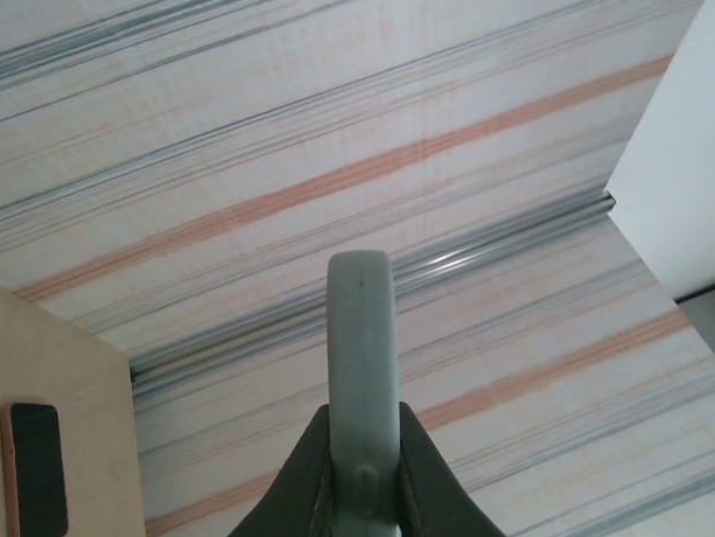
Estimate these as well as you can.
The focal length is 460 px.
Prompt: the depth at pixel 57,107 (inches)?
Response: about 15.7 inches

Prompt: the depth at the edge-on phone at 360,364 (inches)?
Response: about 3.0 inches

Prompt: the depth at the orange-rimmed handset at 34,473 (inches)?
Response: about 19.0 inches

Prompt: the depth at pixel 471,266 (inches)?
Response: about 34.1 inches

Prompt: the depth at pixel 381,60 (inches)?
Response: about 18.7 inches

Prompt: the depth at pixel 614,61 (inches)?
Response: about 23.6 inches

